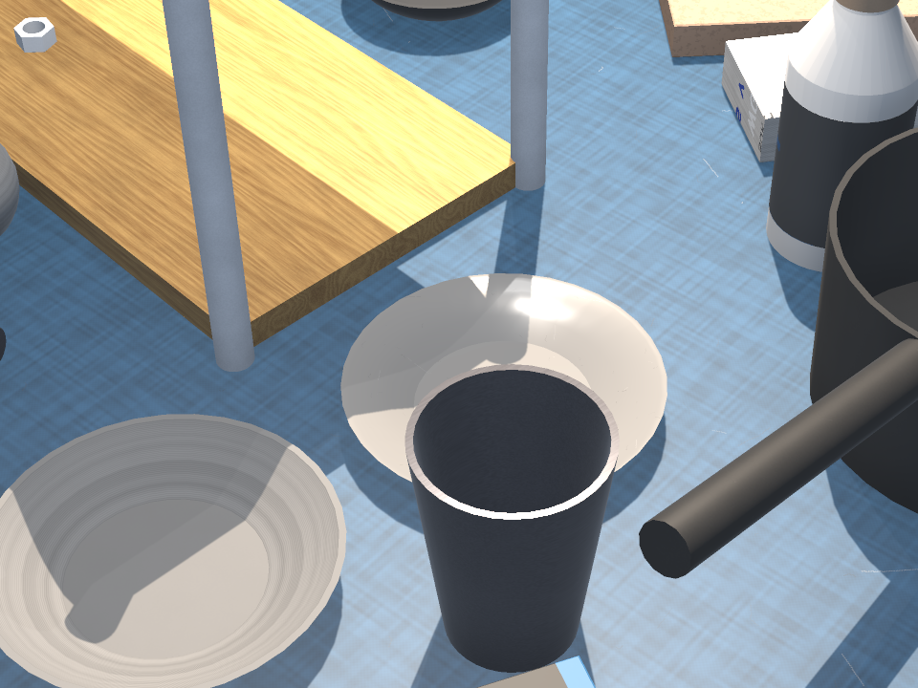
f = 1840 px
[request] Estimate, in the real 3D scene, the distance from the plate at (165, 554) to the nut at (34, 34). (in cm) Round it. Format: JSON
[reply] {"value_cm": 37}
[request] What's the distance between the cup at (512, 467) and the spot at (486, 354) in cm? Round it. Format: JSON
[reply] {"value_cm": 13}
[request] What distance separates the spot at (516, 400) from the spot at (52, 206) in cm? Round it. Format: JSON
[reply] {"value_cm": 34}
[request] The spot at (244, 583) to the spot at (483, 377), how far in cm? Round it. Format: JSON
[reply] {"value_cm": 14}
